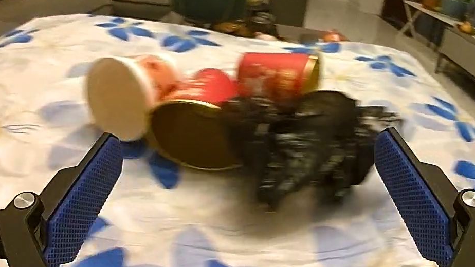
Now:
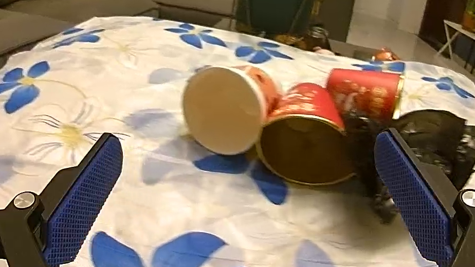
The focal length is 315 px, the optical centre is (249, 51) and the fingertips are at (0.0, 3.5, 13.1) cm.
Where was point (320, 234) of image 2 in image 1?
[206, 220]
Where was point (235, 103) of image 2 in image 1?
[123, 90]
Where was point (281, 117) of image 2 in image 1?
[164, 102]
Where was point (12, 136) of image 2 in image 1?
out of view
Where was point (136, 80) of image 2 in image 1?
[55, 75]
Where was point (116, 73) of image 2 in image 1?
[39, 70]
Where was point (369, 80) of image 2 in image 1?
[278, 62]
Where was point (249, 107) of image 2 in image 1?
[136, 93]
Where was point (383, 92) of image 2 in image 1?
[291, 74]
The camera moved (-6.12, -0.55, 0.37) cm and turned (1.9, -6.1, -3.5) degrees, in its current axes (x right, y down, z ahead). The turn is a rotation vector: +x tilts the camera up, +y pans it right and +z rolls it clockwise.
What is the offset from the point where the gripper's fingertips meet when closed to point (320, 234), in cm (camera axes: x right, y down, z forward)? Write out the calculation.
In image 1: (206, 220)
Lens distortion: too large to triangulate
Estimated depth ≈ 17.4 cm
Right of the camera ≈ 4.5 cm
Down from the camera ≈ 11.9 cm
From the fingertips = (right, down, depth) - fingertips = (4.5, 11.9, 17.4) - (0.0, 3.5, 13.1) = (4.5, 8.4, 4.3) cm
Between the fingers? no
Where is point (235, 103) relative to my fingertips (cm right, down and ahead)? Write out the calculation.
In image 1: (123, 90)
Lens distortion: too large to triangulate
Estimated depth ≈ 22.4 cm
Right of the camera = (x - centre x) · depth / focal length = (235 - 249) · 22.4 / 315 = -1.0 cm
Down from the camera = (y - centre y) · depth / focal length = (103 - 51) · 22.4 / 315 = 3.7 cm
From the fingertips = (right, down, depth) - fingertips = (-1.0, 3.7, 22.4) - (0.0, 3.5, 13.1) = (-1.0, 0.2, 9.3) cm
Between the fingers? no
